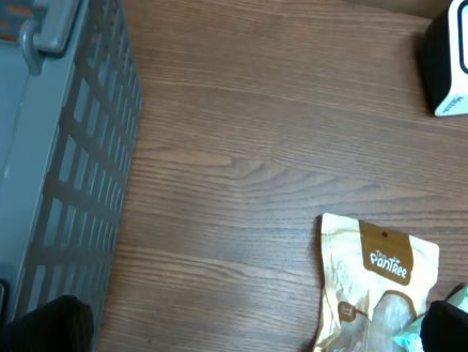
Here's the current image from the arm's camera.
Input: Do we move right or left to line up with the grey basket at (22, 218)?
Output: Left!
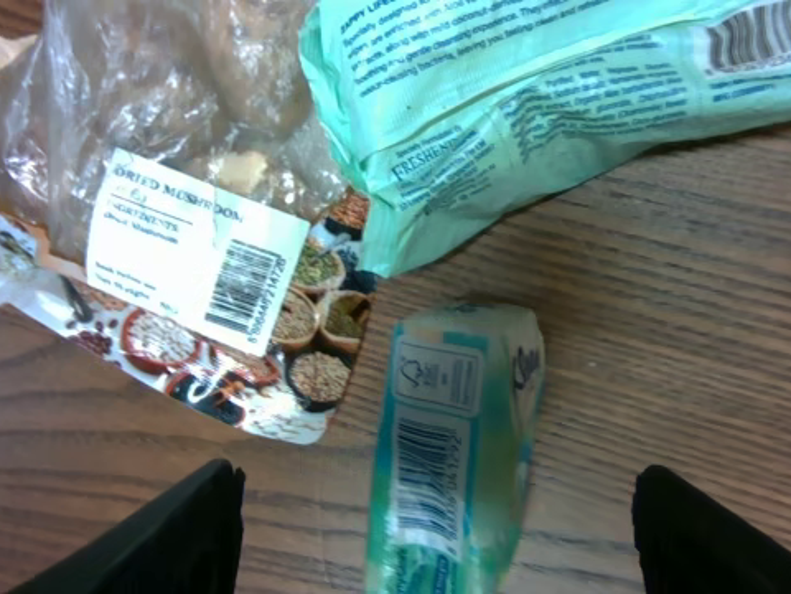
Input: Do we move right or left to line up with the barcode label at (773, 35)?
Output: Right!
